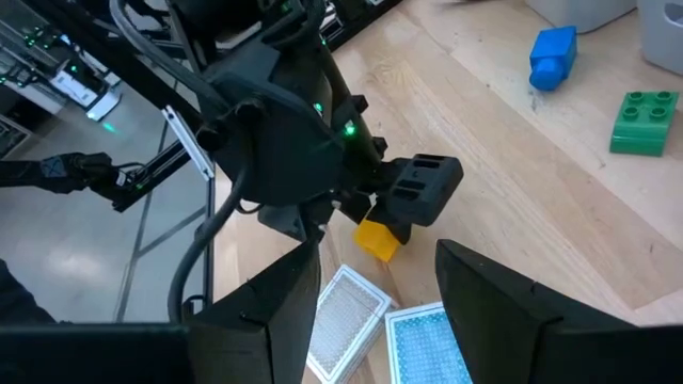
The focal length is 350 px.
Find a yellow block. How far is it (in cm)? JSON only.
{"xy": [374, 236], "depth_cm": 32.7}
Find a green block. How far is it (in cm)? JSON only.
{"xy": [648, 107], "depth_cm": 26.3}
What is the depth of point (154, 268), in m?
2.156
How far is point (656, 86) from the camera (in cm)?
28.7
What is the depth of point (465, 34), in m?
0.454
